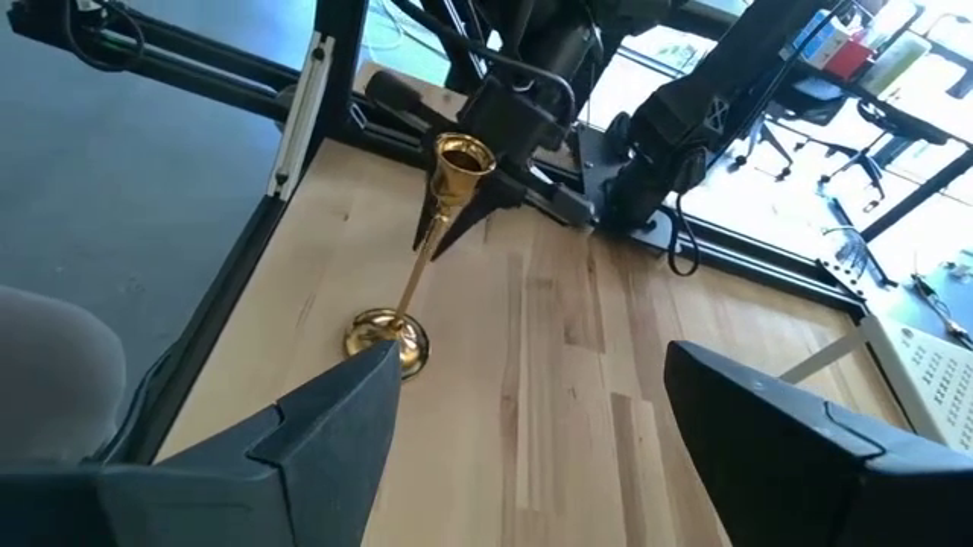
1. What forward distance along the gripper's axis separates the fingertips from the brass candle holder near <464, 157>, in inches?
6.9 inches
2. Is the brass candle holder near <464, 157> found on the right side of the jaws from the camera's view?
no
